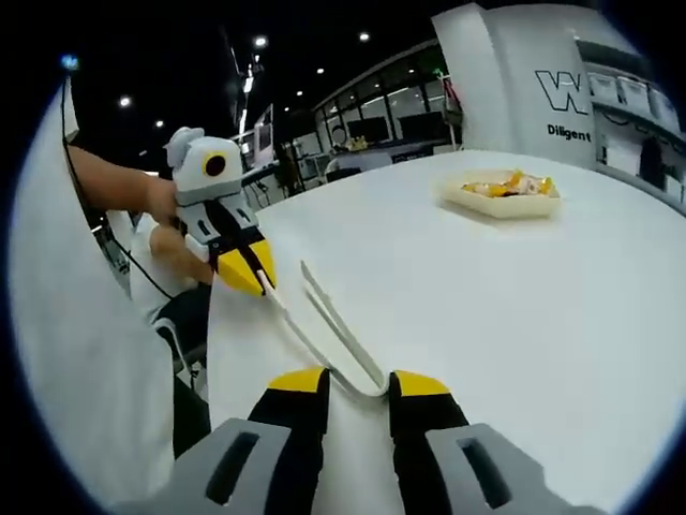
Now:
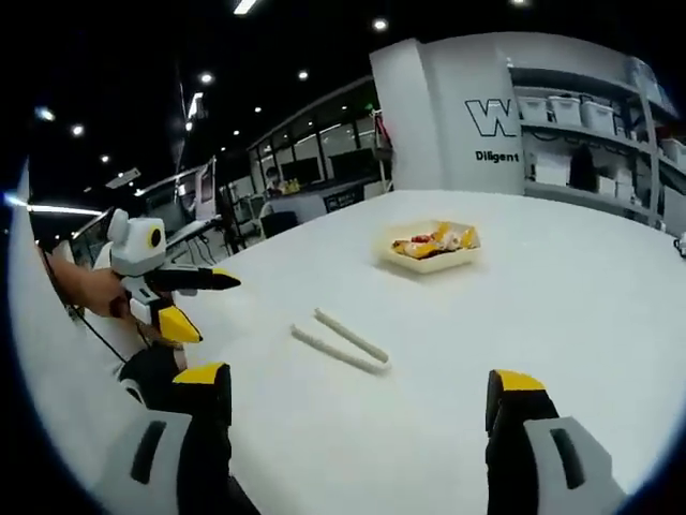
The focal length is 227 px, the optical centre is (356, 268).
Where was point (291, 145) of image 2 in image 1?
[357, 106]
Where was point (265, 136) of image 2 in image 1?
[330, 97]
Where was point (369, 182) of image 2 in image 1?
[438, 145]
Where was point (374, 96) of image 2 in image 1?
[441, 60]
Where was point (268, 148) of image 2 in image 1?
[334, 109]
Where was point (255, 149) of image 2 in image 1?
[321, 110]
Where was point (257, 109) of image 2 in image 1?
[320, 71]
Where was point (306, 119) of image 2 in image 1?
[372, 81]
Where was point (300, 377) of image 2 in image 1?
[332, 311]
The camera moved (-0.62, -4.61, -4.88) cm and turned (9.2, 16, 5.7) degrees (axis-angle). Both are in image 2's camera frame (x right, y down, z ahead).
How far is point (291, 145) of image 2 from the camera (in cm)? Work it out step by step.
Same point in image 1: (357, 106)
Lens distortion: too large to triangulate
Estimated depth ≈ 450.9 cm
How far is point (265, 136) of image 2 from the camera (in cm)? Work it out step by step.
Same point in image 1: (330, 97)
Lens distortion: too large to triangulate
Estimated depth ≈ 457.4 cm
